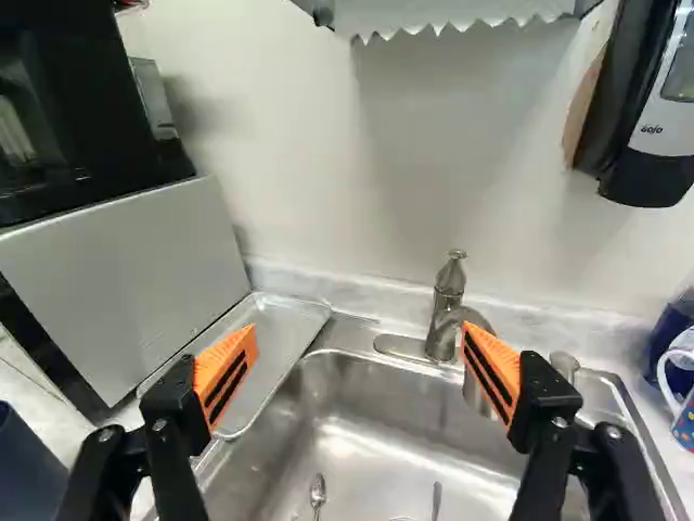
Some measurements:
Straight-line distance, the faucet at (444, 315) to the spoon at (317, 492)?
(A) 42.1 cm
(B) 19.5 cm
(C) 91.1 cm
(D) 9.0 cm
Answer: (A) 42.1 cm
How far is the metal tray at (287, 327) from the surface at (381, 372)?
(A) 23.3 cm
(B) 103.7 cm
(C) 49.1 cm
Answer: (A) 23.3 cm
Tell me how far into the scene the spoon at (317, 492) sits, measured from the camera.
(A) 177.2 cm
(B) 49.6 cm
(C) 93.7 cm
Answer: (B) 49.6 cm
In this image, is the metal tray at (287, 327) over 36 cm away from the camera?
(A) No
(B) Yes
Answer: (B) Yes
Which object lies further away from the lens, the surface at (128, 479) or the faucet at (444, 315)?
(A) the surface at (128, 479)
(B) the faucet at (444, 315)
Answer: (B) the faucet at (444, 315)
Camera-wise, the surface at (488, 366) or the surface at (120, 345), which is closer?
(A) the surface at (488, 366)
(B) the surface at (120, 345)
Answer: (A) the surface at (488, 366)
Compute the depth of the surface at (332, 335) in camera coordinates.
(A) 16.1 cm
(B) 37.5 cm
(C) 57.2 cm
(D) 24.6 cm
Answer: (C) 57.2 cm
